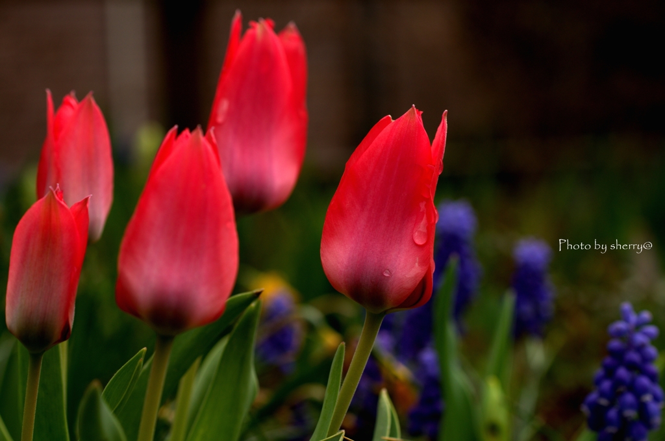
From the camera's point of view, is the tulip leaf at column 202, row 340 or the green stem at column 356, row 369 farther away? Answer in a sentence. Checking the green stem at column 356, row 369 against the tulip leaf at column 202, row 340, the farther from the camera turns out to be the tulip leaf.
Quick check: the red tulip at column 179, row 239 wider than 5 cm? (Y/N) N
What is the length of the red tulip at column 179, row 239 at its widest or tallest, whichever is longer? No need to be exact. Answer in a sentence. Tip to tip, the red tulip at column 179, row 239 measures about 5 cm.
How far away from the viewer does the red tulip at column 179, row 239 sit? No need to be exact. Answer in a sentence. The range from the camera to the red tulip at column 179, row 239 is 25 cm.
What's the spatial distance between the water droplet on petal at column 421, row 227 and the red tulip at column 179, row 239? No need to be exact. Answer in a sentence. From the water droplet on petal at column 421, row 227 to the red tulip at column 179, row 239 it is 7 cm.
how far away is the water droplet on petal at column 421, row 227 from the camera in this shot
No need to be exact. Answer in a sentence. The distance from the camera to the water droplet on petal at column 421, row 227 is 27 cm.
